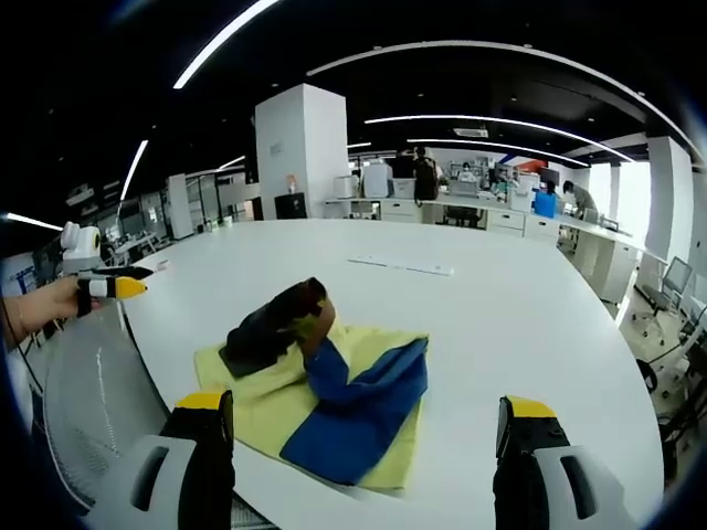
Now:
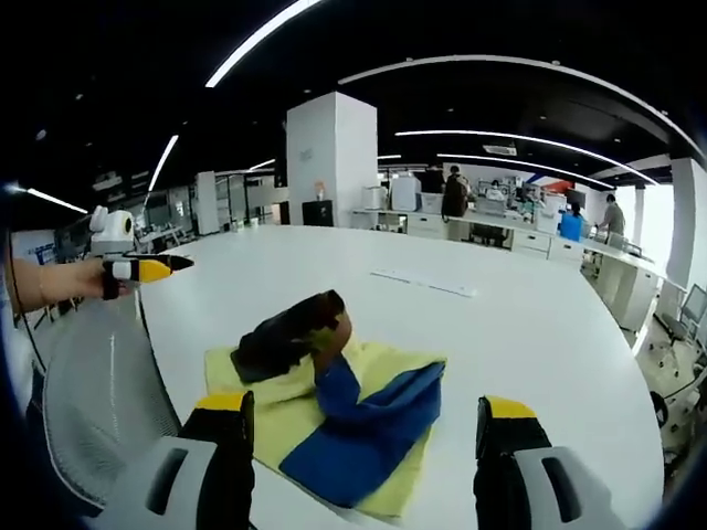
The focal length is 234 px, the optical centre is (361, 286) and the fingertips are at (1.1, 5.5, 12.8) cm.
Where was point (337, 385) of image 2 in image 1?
[326, 368]
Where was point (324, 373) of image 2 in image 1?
[313, 358]
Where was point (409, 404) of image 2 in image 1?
[396, 380]
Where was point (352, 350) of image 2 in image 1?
[337, 333]
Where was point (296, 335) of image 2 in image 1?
[281, 325]
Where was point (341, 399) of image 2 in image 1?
[332, 381]
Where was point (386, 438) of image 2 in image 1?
[379, 414]
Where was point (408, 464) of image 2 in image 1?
[403, 436]
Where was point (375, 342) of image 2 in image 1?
[357, 325]
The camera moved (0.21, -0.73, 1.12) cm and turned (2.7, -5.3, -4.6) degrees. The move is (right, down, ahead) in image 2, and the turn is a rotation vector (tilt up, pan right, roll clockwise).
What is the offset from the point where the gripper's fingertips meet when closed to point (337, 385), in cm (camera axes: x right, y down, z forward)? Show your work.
In image 1: (326, 368)
Lens distortion: small
Without the rotation = (326, 368) rotated by (-2.7, 5.3, 4.6) degrees = (341, 377)
Parallax in y = 377 - 385 = -8 px, too small to triangulate
Estimated depth: about 24.5 cm
Right of the camera: about -2.7 cm
Down from the camera: about 11.1 cm
Offset = (right, down, depth) - fingertips = (-2.7, 11.1, 24.5) - (1.1, 5.5, 12.8) = (-3.8, 5.6, 11.7) cm
Between the fingers? no
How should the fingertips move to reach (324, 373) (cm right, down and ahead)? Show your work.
In image 1: (313, 358)
Lens distortion: small
Without the rotation = (313, 358) rotated by (-2.7, 5.3, 4.6) degrees = (329, 366)
Parallax in y = 366 - 373 = -7 px, too small to triangulate
Estimated depth: about 25.5 cm
Right of the camera: about -4.3 cm
Down from the camera: about 10.0 cm
Offset = (right, down, depth) - fingertips = (-4.3, 10.0, 25.5) - (1.1, 5.5, 12.8) = (-5.4, 4.5, 12.7) cm
Between the fingers? no
